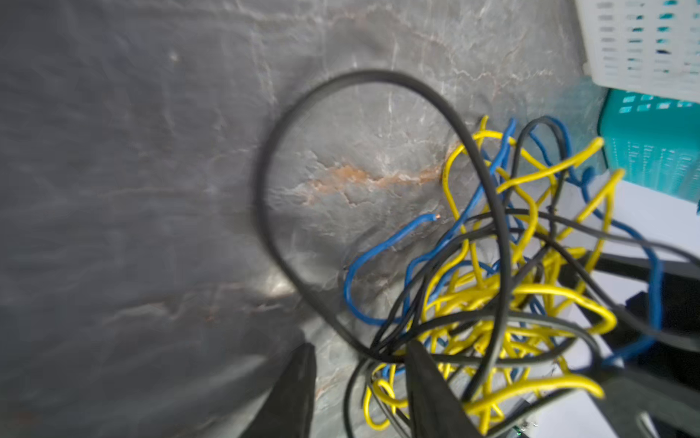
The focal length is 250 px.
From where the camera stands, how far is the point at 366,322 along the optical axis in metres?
0.114

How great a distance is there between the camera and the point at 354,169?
9.2cm

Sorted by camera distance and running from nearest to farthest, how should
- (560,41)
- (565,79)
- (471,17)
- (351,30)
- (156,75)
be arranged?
(156,75), (351,30), (471,17), (560,41), (565,79)

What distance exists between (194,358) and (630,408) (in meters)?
0.150

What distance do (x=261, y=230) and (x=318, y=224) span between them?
0.020m

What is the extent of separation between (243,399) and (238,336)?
0.079 feet

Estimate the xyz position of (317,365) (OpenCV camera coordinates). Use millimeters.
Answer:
(-13, 57, 105)

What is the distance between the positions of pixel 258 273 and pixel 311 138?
0.142 ft

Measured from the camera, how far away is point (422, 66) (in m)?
0.100

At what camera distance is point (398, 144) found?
0.335 ft

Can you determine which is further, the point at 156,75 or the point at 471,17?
the point at 471,17

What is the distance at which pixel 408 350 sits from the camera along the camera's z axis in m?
0.089

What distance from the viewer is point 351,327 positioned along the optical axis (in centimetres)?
11.2

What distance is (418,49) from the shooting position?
96mm

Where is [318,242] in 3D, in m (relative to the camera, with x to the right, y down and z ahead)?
(-0.011, 0.008, 0.091)

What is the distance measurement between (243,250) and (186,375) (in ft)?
0.122

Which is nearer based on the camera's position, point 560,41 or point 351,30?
point 351,30

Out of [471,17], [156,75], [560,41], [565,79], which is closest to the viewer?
[156,75]

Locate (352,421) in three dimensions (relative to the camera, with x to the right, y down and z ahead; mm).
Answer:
(1, 97, 130)

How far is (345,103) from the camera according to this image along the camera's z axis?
0.083 meters

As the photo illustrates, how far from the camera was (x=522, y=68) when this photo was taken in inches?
5.80

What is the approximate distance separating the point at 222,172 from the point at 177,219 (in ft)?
0.050
